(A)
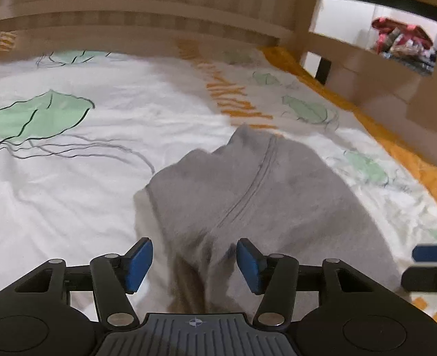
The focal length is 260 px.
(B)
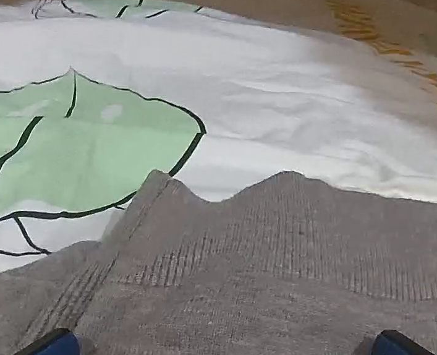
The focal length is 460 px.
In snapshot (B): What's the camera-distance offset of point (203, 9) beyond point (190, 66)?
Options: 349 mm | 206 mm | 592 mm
206 mm
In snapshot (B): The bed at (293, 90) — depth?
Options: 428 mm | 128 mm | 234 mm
428 mm
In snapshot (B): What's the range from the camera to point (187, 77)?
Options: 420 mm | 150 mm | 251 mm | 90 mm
420 mm
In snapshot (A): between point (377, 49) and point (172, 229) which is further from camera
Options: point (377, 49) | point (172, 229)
point (377, 49)
